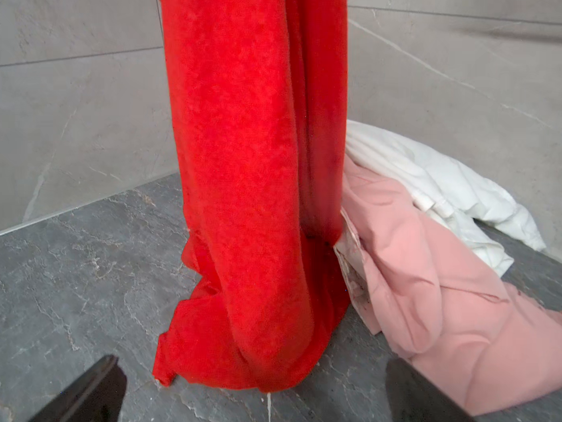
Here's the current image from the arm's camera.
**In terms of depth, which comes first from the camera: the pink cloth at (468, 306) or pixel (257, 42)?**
Pixel (257, 42) is in front.

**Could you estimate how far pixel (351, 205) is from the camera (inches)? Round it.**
Depth: 11 inches.

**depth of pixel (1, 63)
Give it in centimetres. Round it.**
Close to 32 centimetres.

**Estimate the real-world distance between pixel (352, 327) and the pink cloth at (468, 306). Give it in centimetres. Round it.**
Somewhere around 10 centimetres.

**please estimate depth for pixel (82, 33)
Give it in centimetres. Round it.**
The camera is 37 centimetres from pixel (82, 33).

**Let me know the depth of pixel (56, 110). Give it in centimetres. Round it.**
That's 38 centimetres.

